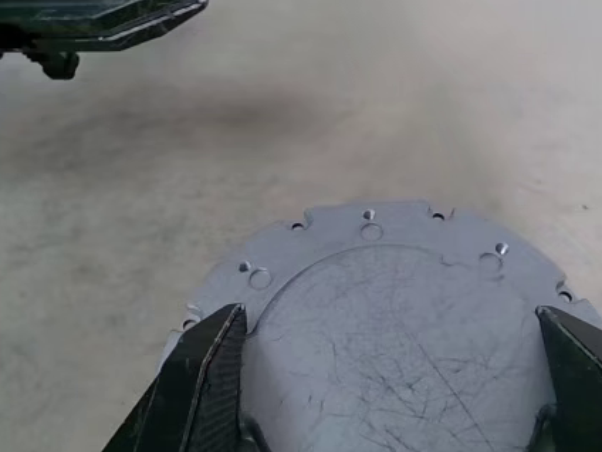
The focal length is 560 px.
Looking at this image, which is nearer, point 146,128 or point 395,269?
point 395,269

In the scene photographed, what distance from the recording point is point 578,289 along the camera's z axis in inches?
5.88

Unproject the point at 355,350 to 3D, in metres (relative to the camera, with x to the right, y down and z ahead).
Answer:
(0.010, 0.023, 0.102)

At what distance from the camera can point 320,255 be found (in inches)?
4.66

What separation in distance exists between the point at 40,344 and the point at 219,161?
0.280ft

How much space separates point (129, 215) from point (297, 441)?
0.122 metres

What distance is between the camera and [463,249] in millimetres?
116

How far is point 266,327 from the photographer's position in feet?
0.351

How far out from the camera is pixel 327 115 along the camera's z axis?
8.57 inches

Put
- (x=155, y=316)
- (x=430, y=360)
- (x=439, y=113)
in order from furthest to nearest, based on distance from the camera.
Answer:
(x=439, y=113) > (x=155, y=316) > (x=430, y=360)

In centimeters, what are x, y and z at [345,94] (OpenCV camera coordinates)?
(1.8, -5.3, 22.6)

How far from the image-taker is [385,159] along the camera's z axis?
198 mm

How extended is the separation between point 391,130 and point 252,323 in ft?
0.397

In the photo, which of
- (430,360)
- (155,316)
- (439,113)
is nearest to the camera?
(430,360)

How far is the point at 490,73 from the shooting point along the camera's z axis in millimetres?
225

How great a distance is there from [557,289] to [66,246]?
14.9 cm

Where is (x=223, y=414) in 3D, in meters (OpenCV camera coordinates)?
(-0.012, 0.029, 0.087)

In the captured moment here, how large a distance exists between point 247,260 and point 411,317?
37 mm

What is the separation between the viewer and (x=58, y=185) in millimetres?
208

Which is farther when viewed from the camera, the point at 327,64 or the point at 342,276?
the point at 327,64

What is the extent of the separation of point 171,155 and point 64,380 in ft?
0.299

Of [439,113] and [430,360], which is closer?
[430,360]

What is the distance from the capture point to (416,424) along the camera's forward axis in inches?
3.60
